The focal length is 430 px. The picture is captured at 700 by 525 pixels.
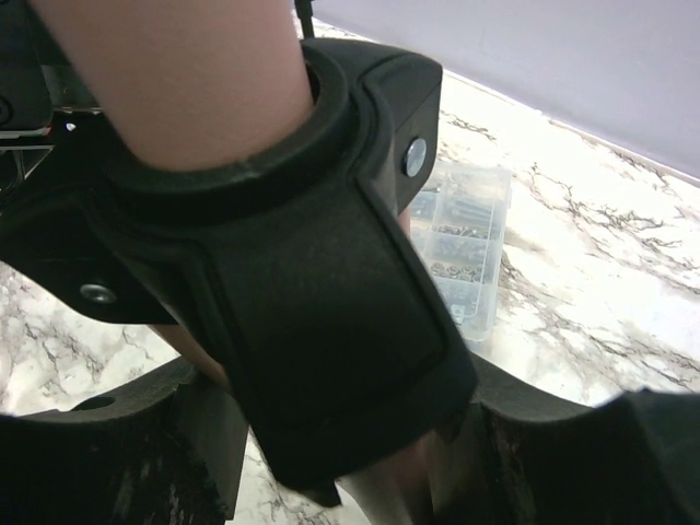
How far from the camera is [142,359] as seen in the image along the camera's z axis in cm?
41.1

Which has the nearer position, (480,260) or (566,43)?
(480,260)

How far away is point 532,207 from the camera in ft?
1.528

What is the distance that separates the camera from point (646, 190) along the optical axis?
0.461 meters

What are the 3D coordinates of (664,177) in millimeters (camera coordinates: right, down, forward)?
(344, -97, 469)

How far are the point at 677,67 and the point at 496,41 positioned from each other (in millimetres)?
224

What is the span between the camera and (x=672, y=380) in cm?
33.7

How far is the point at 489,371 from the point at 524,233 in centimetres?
38.7

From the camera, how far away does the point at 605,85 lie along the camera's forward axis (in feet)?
1.639

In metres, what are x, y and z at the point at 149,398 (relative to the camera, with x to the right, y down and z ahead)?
(-0.037, 0.024, 0.078)

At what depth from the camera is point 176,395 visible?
8.0cm

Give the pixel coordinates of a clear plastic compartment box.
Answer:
(464, 241)

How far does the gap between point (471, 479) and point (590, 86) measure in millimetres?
573

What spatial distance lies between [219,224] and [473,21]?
0.655 meters

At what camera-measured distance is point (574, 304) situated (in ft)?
1.274

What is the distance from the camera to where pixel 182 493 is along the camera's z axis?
0.079 meters

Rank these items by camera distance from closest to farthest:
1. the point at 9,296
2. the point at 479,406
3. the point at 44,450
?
the point at 44,450
the point at 479,406
the point at 9,296

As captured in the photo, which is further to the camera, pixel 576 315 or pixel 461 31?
pixel 461 31
